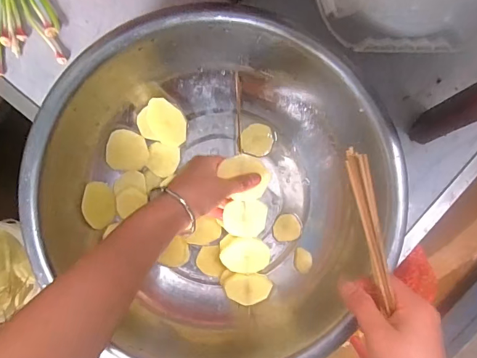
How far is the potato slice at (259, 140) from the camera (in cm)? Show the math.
Endpoints: (239, 140), (274, 140)
Physical span ≈ 4.6 cm
Apparent span = 274 - 239 = 35 px
Focal length ≈ 380 px
Depth = focal length × physical span / apparent span = 380 × 4.6 / 35 = 49.9 cm
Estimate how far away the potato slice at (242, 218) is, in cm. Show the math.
Endpoints: (222, 218), (267, 218)
Physical span ≈ 5.4 cm
Apparent span = 267 - 222 = 45 px
Depth = focal length × physical span / apparent span = 380 × 5.4 / 45 = 45.6 cm
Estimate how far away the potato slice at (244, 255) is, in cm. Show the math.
Endpoints: (219, 255), (270, 255)
Physical span ≈ 6.3 cm
Apparent span = 270 - 219 = 51 px
Depth = focal length × physical span / apparent span = 380 × 6.3 / 51 = 46.9 cm
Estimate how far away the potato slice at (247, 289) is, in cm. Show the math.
Endpoints: (222, 285), (272, 286)
Physical span ≈ 6.2 cm
Apparent span = √((272 - 222)² + (286 - 285)²) = 50 px
Depth = focal length × physical span / apparent span = 380 × 6.2 / 50 = 47.1 cm
